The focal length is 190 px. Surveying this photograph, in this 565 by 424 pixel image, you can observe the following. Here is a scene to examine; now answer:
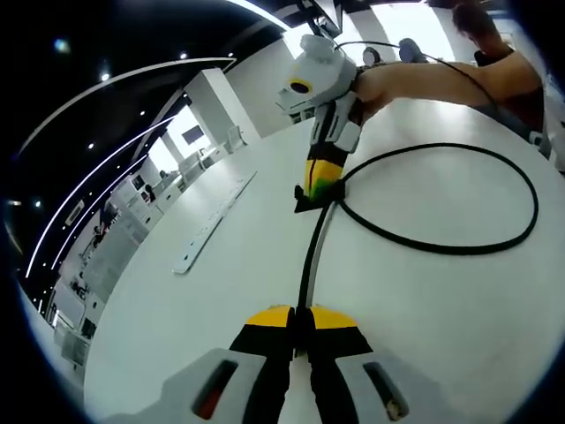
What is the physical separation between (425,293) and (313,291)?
8.4 centimetres

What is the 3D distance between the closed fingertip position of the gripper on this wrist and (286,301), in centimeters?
2.6

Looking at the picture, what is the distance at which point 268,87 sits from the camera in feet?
13.474

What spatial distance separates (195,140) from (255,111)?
1.971 m

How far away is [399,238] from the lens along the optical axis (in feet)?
0.428

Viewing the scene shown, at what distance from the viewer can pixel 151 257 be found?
0.393m

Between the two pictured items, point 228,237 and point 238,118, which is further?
point 238,118

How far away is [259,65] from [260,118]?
164.2 cm

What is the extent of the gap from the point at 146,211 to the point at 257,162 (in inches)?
77.83

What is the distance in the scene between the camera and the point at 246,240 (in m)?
0.235

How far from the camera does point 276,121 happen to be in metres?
4.811

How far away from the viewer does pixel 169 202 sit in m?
1.910

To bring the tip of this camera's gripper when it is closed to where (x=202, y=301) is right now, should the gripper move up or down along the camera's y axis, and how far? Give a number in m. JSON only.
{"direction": "down", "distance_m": 0.049}

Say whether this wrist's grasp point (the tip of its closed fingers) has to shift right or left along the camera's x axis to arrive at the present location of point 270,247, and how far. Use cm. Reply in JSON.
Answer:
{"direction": "left", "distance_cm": 2.7}

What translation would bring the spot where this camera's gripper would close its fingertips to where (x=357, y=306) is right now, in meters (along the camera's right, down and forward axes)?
(0.044, 0.011, -0.012)

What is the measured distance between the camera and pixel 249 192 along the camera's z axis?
1.191 feet

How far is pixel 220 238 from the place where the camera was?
0.901 feet

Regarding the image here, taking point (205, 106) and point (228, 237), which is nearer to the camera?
point (228, 237)

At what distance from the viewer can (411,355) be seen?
0.070m

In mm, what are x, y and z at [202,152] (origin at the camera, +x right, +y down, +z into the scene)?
(-2433, -1661, 4147)

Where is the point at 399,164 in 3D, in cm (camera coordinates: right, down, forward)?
(13.2, -6.8, 20.9)

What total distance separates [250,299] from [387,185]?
7.32 inches

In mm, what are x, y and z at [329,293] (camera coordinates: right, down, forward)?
(24, 58, 131)

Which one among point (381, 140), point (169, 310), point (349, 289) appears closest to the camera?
point (349, 289)

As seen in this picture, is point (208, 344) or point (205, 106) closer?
point (208, 344)

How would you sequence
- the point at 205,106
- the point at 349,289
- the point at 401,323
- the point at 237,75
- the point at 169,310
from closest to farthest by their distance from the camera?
the point at 401,323 < the point at 349,289 < the point at 169,310 < the point at 205,106 < the point at 237,75

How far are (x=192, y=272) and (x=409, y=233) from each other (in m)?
0.278
